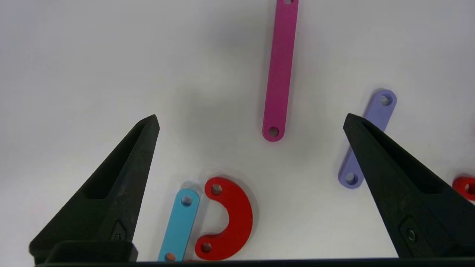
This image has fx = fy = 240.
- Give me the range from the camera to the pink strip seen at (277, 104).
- 0.203 metres
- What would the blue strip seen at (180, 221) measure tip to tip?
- 0.057 metres
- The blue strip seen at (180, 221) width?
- 0.020 metres
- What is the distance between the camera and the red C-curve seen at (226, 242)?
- 0.202 metres
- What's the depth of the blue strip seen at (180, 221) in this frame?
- 0.200 metres
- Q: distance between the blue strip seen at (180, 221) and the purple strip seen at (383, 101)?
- 0.201 metres
